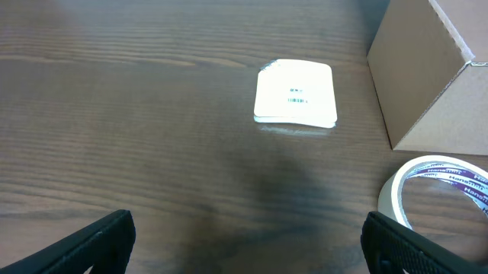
Checking alignment with the box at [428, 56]: does the arm go left or right? Answer: Right.
How far would the fingers have to move in a straight line to touch the white tape roll? Answer: 0.186 m.
How far past the fingertips, in the pointing direction, is the box? Answer: 0.116 m.
